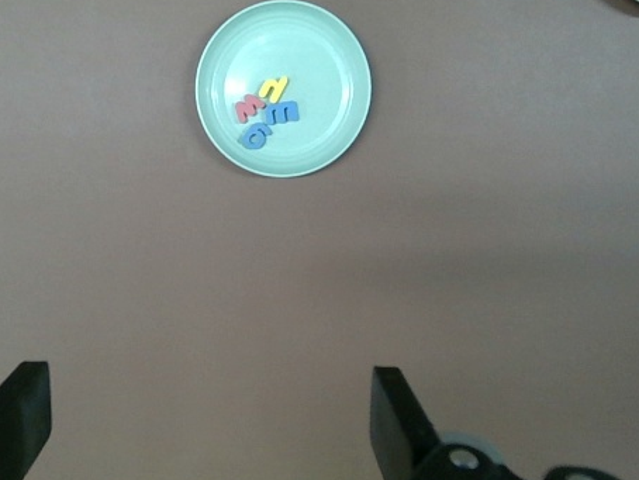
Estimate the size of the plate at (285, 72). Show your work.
Actual size ~ 20.0 cm
Opposite edges: (283, 0), (283, 176)
Apparent size = 176 - 0 = 176 px
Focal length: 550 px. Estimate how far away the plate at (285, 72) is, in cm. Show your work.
Distance from the camera = focal length * actual size / apparent size = 550 * 20.0 / 176 = 62.5 cm
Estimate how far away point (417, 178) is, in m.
0.653
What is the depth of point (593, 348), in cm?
67.0
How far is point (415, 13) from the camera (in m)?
0.632
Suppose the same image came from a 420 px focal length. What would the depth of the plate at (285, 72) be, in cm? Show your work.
Distance from the camera = focal length * actual size / apparent size = 420 * 20.0 / 176 = 47.7 cm
